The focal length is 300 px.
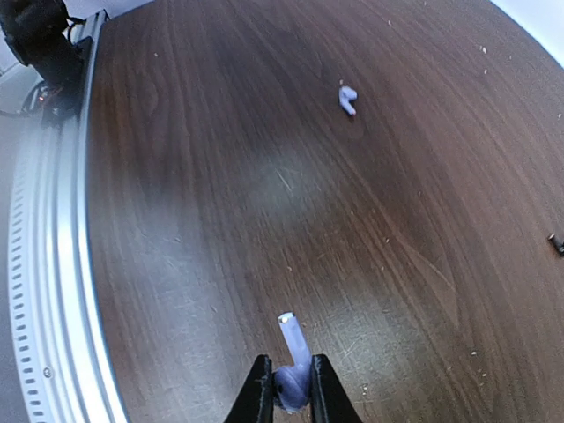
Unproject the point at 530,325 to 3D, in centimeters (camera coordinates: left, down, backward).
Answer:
(-20.9, 9.9, -18.3)

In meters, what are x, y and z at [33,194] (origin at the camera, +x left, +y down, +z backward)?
(0.295, -0.018, -0.262)

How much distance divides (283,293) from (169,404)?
126 mm

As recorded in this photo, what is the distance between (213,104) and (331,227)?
17.3 cm

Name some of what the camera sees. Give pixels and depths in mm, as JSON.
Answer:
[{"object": "pale lilac earbud", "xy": [292, 344], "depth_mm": 91}]

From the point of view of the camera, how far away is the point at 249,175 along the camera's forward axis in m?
0.251

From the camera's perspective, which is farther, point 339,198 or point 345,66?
point 345,66

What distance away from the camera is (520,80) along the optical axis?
289mm

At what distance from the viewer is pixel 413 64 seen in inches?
11.72

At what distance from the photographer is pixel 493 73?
29.3 centimetres

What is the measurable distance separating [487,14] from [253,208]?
0.513m

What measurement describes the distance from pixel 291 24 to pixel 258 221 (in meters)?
0.271

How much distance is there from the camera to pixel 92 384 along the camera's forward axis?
0.185 metres

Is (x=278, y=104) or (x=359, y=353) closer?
(x=359, y=353)

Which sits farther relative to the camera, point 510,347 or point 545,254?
point 545,254

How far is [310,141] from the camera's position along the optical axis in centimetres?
26.1

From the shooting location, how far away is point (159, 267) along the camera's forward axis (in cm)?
22.5

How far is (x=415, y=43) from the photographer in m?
0.314
